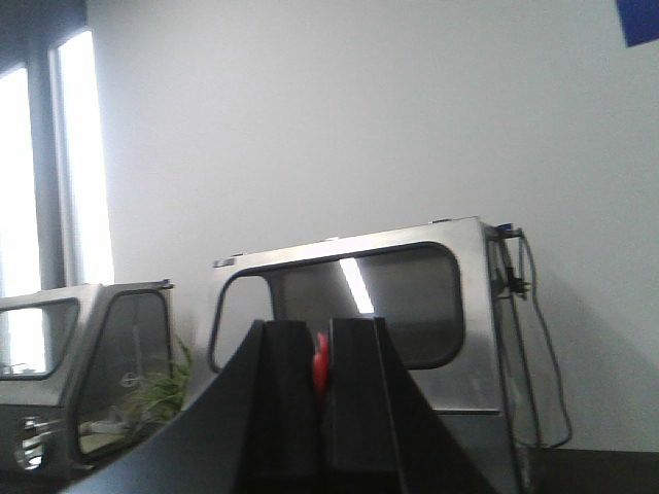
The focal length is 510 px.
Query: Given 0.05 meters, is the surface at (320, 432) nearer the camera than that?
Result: no
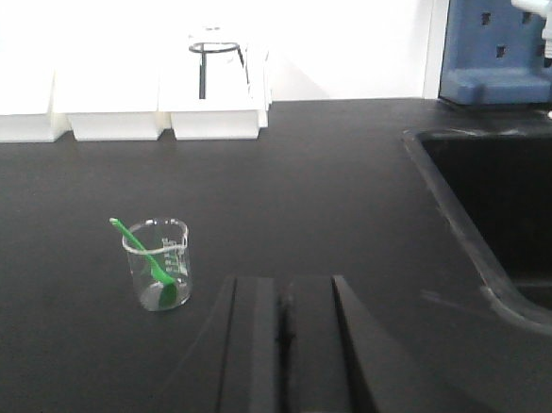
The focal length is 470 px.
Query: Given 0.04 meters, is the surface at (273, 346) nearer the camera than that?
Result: no
